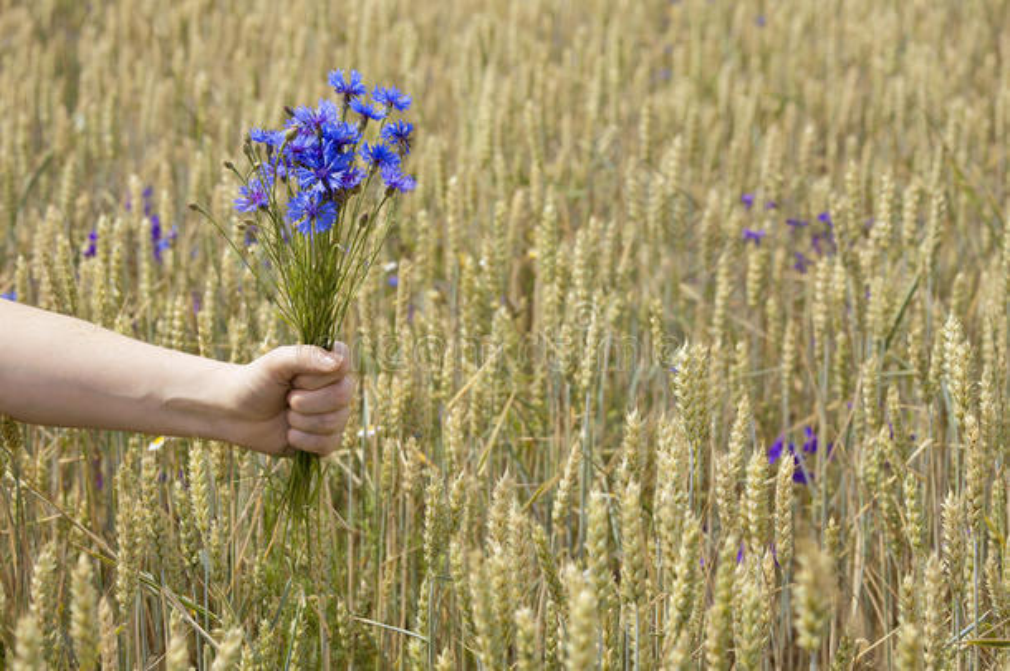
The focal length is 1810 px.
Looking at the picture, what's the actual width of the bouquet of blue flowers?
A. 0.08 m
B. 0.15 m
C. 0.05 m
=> B.
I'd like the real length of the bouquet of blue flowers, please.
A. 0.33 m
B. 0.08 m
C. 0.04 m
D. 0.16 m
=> A.
